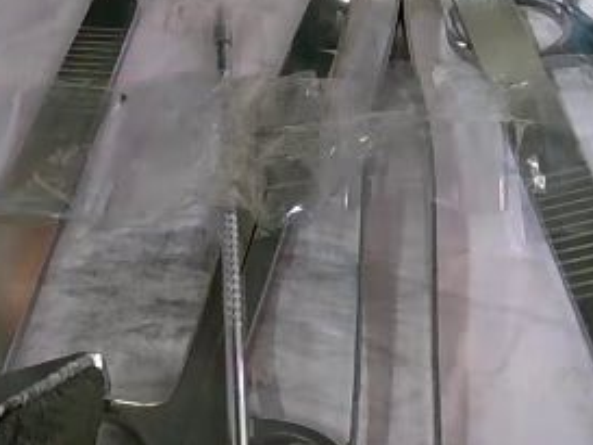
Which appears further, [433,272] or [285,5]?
[285,5]

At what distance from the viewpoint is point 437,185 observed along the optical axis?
12.4 centimetres

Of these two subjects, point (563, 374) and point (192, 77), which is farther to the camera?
point (192, 77)

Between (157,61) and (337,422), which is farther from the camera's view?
(157,61)

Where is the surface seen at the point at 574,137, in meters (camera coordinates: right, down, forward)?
(0.042, -0.012, 0.128)

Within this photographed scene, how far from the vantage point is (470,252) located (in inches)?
4.53

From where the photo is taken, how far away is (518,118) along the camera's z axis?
132 mm

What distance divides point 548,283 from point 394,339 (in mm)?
22

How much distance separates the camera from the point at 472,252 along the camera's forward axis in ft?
0.377

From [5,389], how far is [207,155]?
5.6cm

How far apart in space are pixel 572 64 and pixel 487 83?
0.015 m

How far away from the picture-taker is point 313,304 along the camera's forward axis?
0.111 metres

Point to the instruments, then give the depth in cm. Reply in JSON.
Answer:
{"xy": [268, 194], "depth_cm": 12.4}

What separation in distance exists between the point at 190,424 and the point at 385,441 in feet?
0.077

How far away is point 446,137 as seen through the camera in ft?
0.427

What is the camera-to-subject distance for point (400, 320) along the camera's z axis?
109 millimetres

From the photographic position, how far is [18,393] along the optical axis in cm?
7.8

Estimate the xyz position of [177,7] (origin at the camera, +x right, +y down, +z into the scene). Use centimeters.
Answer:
(-2.2, -3.9, 16.1)
